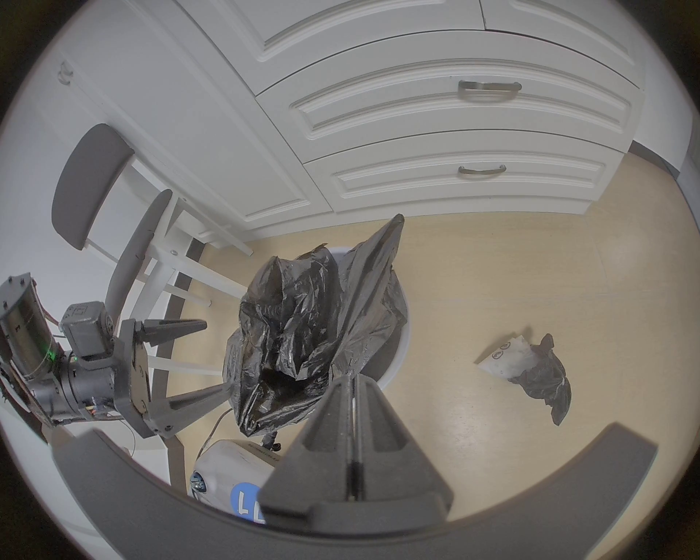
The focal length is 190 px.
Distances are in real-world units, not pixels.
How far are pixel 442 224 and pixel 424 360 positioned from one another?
36.8 cm

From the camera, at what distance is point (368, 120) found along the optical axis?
0.29 metres

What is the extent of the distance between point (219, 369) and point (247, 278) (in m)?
0.37

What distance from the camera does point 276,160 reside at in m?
0.39

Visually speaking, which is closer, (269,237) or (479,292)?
(479,292)

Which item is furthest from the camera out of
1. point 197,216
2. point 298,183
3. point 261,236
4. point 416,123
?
point 261,236

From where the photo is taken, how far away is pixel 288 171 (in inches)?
16.63

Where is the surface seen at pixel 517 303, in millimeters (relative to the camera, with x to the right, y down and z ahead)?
(392, 53, 350)

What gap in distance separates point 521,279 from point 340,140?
20.56 inches

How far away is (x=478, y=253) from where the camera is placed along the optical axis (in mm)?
429

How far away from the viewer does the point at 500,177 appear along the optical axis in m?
0.33

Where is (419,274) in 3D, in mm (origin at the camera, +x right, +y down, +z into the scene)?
(179, -15, 469)

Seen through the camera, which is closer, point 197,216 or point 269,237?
point 197,216

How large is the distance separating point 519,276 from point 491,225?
16.0 centimetres

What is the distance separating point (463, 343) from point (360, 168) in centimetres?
46.1

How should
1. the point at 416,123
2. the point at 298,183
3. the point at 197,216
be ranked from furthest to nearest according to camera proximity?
the point at 197,216 → the point at 298,183 → the point at 416,123

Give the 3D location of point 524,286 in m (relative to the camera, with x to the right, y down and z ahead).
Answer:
(0.420, 0.014, 0.355)

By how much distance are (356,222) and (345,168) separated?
21.6cm

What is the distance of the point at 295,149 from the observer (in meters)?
0.36

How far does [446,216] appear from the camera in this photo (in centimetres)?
49.8

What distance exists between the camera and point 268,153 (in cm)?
37.2

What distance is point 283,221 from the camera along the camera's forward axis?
0.62m

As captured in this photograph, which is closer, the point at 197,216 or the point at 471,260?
the point at 471,260
